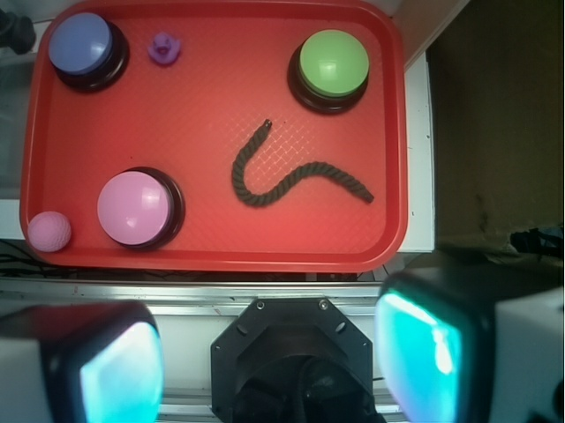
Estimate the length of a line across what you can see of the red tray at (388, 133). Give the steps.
Physical size ≈ 40.5 cm
Opposite edges: (26, 137), (405, 137)
Size in pixels = 405 - 26 = 379 px
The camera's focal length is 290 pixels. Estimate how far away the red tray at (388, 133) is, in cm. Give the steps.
Depth = focal length · physical size / size in pixels = 290 · 40.5 / 379 = 31.0 cm
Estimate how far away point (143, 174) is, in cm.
27.5
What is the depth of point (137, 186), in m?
0.271
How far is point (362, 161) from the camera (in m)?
0.314
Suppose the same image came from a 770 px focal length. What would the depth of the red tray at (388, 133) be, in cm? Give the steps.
Depth = focal length · physical size / size in pixels = 770 · 40.5 / 379 = 82.3 cm
